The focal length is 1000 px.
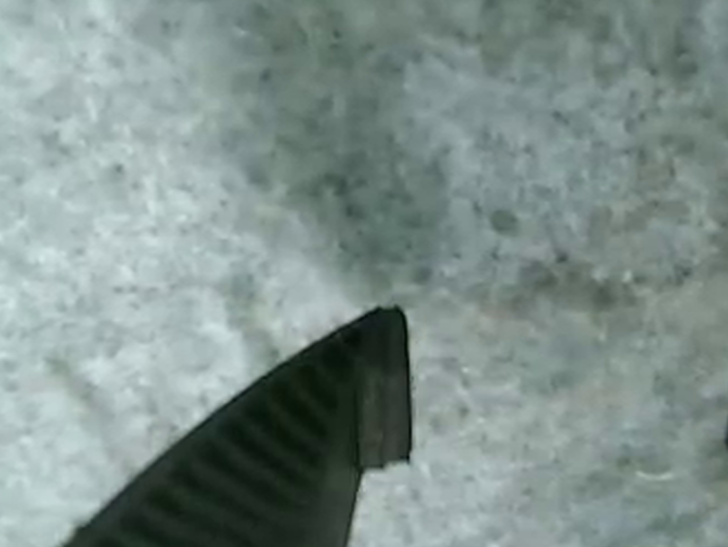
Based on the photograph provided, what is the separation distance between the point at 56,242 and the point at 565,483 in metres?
0.08

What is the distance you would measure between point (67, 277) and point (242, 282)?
21 mm

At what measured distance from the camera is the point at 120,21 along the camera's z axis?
0.347 ft

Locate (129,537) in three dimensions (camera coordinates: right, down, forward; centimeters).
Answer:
(-2.0, 2.2, 9.2)

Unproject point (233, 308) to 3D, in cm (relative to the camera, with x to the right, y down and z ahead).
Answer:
(-1.7, 0.4, 13.1)

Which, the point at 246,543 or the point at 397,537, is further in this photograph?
the point at 397,537

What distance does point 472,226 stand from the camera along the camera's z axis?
0.12m

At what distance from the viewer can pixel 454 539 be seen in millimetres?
160

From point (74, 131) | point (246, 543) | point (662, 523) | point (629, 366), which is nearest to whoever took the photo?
point (246, 543)

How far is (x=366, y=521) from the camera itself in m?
0.16

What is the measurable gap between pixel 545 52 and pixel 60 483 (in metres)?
0.10

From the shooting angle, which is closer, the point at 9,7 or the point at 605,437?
the point at 9,7

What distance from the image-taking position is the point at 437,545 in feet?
0.53

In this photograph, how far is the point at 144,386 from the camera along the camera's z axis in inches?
5.53

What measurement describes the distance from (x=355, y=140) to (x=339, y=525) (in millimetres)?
42

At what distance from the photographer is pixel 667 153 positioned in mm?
114

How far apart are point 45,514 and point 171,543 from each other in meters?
0.07

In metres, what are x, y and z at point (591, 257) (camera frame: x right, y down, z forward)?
(0.029, -0.002, 0.124)

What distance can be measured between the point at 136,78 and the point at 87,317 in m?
0.04

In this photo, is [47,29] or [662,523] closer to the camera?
[47,29]

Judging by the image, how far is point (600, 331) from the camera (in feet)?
0.43

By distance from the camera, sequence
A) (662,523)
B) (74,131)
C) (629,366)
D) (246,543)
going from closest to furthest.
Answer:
(246,543) < (74,131) < (629,366) < (662,523)

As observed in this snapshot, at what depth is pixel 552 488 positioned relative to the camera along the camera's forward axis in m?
0.15
